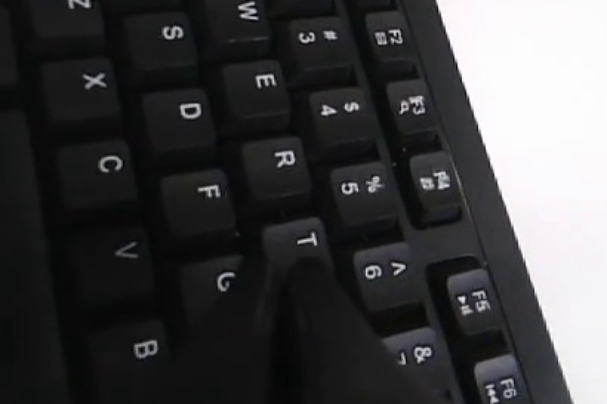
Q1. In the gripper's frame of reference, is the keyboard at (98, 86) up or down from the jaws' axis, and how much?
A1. 1.2 inches up

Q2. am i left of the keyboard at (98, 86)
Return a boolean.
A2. False

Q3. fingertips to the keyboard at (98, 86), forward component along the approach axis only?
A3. ~2.0 inches

